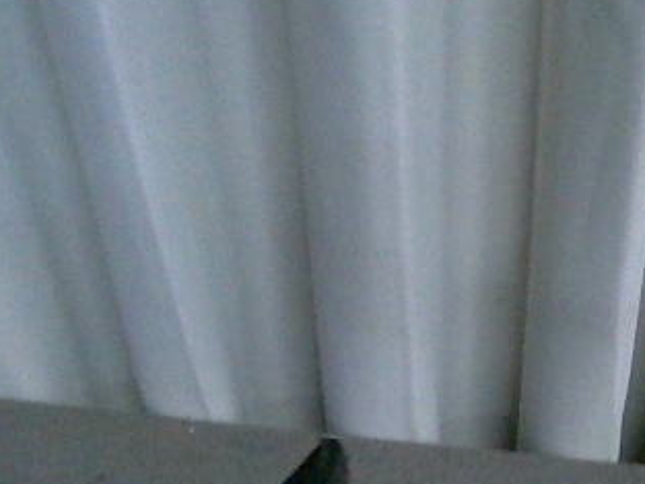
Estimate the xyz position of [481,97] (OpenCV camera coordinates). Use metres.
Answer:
(0.085, -0.077, 0.438)

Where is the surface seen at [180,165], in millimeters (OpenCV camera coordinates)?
(-78, -42, 484)

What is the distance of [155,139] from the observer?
0.469 metres

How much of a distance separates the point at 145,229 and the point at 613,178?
0.863 feet

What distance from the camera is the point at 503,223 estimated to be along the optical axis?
18.57 inches

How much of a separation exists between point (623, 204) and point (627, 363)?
0.113m

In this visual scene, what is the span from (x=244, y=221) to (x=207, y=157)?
4.6 centimetres

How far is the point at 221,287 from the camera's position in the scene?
21.13 inches

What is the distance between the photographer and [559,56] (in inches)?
15.60

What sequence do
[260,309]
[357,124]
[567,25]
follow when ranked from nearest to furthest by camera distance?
[567,25], [357,124], [260,309]

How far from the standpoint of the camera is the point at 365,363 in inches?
20.23

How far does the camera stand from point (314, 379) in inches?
22.00

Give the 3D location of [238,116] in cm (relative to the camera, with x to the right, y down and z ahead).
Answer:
(-4.6, -7.0, 48.3)

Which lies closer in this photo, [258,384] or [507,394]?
[507,394]

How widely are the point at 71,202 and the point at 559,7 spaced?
1.043ft

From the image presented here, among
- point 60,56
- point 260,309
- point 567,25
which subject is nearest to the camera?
point 567,25

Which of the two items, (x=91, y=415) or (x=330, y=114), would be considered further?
(x=91, y=415)

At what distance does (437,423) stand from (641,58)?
286 mm

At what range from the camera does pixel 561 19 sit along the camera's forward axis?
0.388 metres

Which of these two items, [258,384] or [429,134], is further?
[258,384]

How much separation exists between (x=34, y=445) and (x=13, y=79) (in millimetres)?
237

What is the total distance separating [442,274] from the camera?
0.493 m

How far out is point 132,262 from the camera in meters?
0.513
